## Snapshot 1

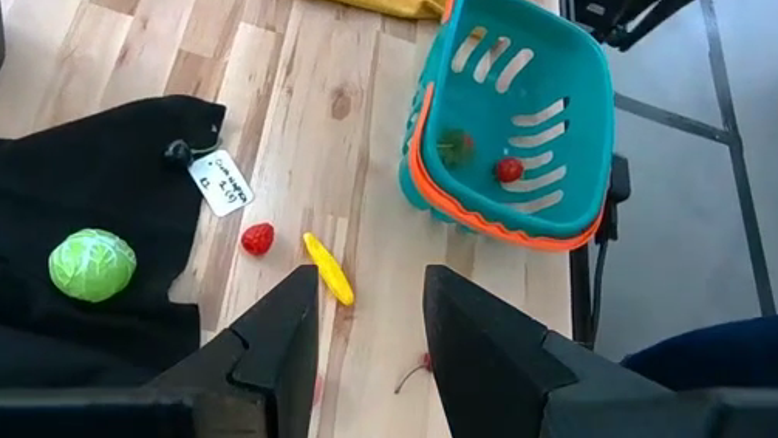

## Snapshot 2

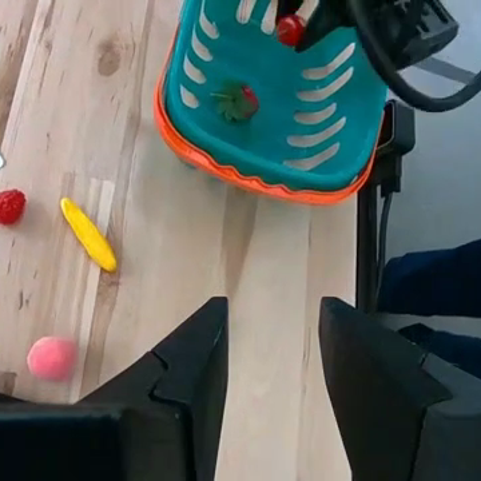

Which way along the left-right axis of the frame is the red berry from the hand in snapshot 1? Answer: left
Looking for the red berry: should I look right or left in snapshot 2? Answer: left
